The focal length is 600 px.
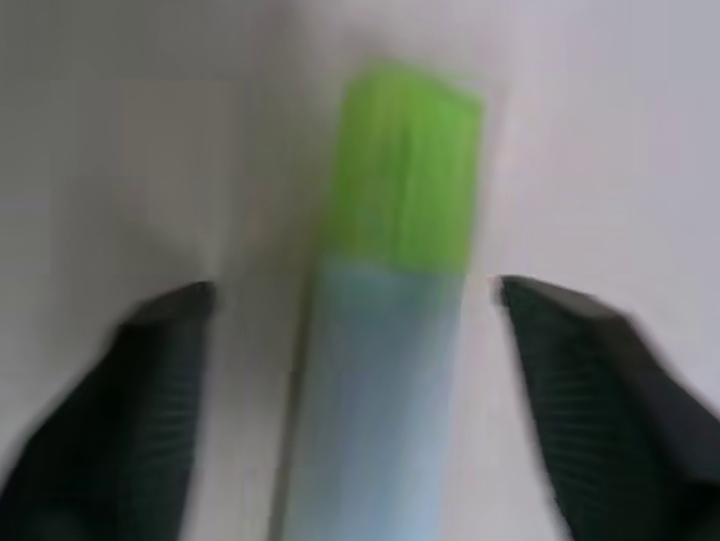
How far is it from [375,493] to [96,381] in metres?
0.053

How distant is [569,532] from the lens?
7.9 cm

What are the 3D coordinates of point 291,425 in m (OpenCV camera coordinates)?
(-0.012, 0.026, 0.101)

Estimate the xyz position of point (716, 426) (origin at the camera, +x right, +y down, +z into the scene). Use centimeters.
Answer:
(3.8, 1.7, 6.6)

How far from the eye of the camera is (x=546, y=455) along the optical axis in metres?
0.086

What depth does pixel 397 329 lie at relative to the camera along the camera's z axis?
103 mm

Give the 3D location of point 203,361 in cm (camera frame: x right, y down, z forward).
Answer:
(-2.2, 1.3, 8.4)

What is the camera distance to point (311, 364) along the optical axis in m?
0.102

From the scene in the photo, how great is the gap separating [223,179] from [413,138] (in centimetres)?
3.4

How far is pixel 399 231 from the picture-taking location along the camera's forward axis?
0.338 feet

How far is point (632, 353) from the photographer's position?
0.072 metres

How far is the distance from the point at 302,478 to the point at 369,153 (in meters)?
0.056

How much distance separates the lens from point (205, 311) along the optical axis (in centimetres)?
8.4

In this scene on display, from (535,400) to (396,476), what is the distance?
0.092ft

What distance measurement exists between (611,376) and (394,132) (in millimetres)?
54

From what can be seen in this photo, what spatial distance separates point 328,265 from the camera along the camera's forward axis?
0.103m

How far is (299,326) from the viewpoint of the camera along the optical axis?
102 millimetres

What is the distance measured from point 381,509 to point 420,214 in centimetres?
5.1
